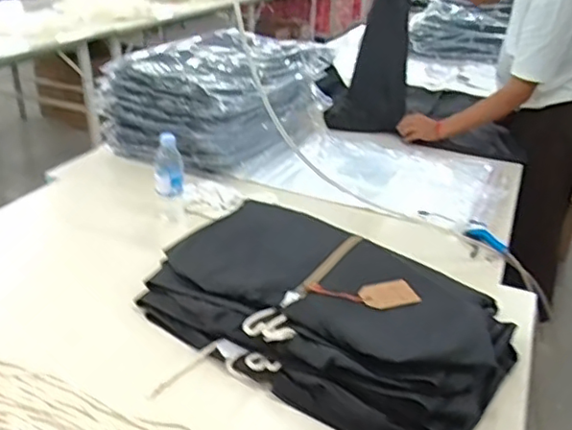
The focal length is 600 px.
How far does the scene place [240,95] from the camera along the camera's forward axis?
5.111ft

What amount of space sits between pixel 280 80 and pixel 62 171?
65.8 cm

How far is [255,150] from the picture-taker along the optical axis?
1.72m

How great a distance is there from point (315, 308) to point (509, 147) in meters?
1.20

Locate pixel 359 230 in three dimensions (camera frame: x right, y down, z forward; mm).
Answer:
(173, 37, 1410)

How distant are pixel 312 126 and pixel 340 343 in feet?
3.83

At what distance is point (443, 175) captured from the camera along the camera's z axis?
1.68 m

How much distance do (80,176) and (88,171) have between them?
28 mm

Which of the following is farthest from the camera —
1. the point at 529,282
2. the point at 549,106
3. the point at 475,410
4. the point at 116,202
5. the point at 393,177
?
the point at 549,106

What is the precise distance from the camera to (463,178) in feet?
5.51

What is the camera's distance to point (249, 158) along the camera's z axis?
5.742 feet

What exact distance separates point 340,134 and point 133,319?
1.15m

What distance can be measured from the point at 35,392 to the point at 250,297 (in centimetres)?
36.0

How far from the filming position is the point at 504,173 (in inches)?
69.04

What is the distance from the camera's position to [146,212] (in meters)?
1.44

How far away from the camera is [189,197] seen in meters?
1.42

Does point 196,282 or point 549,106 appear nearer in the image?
point 196,282

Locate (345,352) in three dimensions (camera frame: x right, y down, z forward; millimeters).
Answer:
(89, 207, 899)

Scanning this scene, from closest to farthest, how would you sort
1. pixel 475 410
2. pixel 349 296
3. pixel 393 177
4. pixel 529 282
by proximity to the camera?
pixel 475 410, pixel 349 296, pixel 529 282, pixel 393 177

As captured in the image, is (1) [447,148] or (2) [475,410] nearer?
(2) [475,410]

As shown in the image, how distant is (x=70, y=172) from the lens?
161.3 centimetres

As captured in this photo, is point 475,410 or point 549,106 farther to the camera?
point 549,106

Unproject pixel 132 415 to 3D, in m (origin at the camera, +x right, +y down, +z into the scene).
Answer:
(-0.221, 0.289, 0.862)
